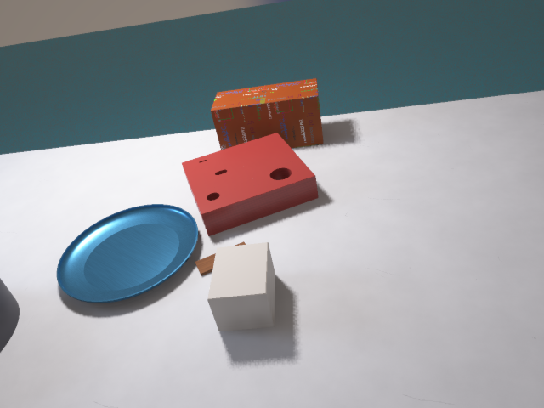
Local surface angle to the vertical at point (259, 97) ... 90°
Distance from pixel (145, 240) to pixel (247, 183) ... 6.8 inches
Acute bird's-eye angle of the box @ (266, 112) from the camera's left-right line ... 3°
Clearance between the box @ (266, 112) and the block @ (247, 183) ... 0.4 inches
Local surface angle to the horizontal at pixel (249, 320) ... 90°
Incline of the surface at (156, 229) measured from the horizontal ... 0°
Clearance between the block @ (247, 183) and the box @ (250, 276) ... 3.8 inches
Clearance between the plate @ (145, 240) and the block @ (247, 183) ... 0.4 inches
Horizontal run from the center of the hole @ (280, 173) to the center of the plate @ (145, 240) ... 9.6 inches
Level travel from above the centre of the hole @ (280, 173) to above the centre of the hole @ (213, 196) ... 4.2 inches
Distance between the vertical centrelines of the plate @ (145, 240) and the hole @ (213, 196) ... 5.4 inches
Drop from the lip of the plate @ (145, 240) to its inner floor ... 0.6 inches
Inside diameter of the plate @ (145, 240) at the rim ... 7.7 inches
